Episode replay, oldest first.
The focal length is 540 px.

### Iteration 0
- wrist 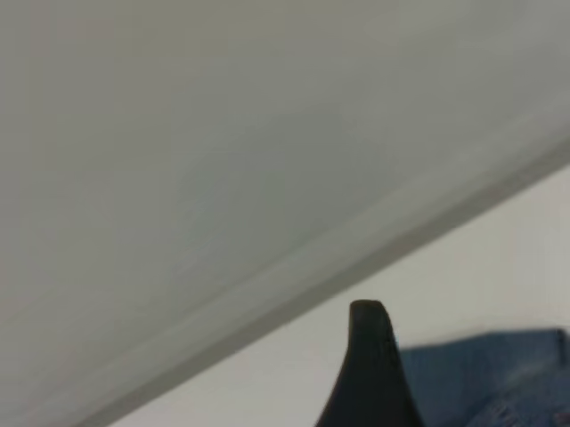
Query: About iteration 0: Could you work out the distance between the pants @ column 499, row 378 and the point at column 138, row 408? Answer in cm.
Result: Roughly 40.6 centimetres.

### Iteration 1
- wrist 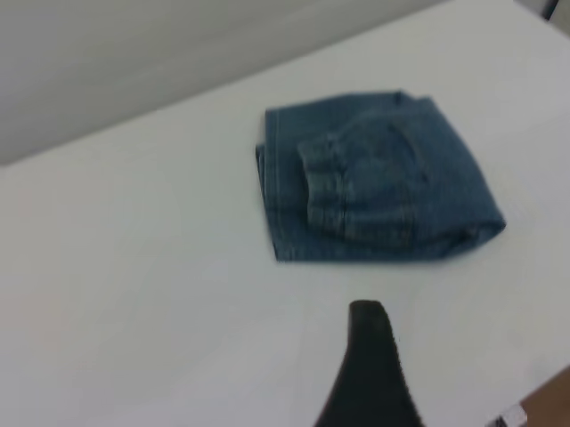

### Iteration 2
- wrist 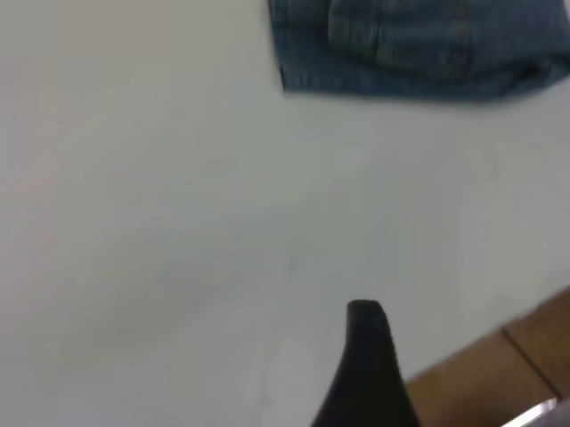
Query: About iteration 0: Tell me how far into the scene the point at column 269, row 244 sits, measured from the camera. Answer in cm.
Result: The depth is 61.3 centimetres.
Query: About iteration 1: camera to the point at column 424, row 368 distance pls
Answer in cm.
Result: 57.4 centimetres or so.
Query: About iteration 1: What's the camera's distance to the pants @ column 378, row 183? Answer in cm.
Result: About 65.0 centimetres.
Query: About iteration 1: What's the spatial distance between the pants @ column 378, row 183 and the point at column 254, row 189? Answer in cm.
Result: Best guess: 16.3 centimetres.
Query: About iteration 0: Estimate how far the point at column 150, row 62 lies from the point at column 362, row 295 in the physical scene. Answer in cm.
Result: I get 37.9 centimetres.
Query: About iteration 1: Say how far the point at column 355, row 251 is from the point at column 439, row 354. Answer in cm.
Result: It's about 14.8 centimetres.
